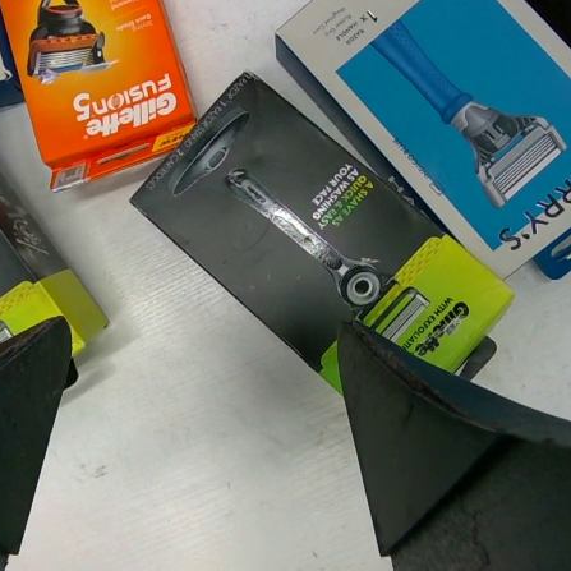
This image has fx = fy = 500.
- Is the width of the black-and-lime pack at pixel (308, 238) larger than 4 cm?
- Yes
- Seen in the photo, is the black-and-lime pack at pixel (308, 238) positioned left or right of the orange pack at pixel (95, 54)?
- Right
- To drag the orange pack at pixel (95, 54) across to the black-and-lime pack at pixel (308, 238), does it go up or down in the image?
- Down
